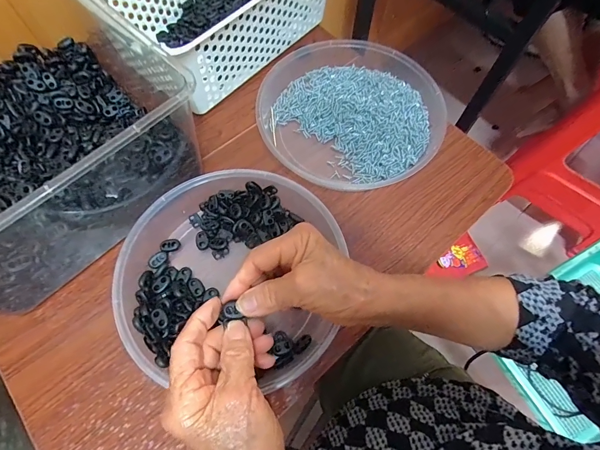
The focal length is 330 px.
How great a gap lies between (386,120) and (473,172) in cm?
13.0

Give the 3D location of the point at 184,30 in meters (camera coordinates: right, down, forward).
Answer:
(-0.183, -0.307, 0.526)

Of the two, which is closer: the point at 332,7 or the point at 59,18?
the point at 59,18

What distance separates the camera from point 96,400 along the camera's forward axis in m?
0.323

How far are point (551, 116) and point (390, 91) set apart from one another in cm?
80.8

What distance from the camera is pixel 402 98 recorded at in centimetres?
44.3

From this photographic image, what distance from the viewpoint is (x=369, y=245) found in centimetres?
39.1

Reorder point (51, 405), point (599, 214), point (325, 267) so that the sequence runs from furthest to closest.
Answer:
point (599, 214) → point (51, 405) → point (325, 267)

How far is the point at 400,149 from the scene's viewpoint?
0.421 metres

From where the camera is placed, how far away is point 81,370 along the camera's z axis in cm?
33.2

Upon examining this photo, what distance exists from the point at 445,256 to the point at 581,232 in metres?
0.494

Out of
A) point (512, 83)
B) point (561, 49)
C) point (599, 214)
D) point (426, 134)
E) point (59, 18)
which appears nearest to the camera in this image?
point (426, 134)

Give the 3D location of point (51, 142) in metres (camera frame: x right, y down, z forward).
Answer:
(-0.301, -0.100, 0.405)

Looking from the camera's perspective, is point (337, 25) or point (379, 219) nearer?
point (379, 219)

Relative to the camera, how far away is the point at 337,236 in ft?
1.137

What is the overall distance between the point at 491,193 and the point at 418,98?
16.2 centimetres

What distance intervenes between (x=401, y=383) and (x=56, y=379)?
1.201 ft

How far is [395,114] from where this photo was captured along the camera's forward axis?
0.427 metres

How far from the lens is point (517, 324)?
0.876ft

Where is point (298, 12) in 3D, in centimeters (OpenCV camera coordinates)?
(-0.2, -30.7, 48.2)

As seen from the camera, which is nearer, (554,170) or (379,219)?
(379,219)

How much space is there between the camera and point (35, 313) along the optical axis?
1.167ft

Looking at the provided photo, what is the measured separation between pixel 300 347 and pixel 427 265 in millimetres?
171
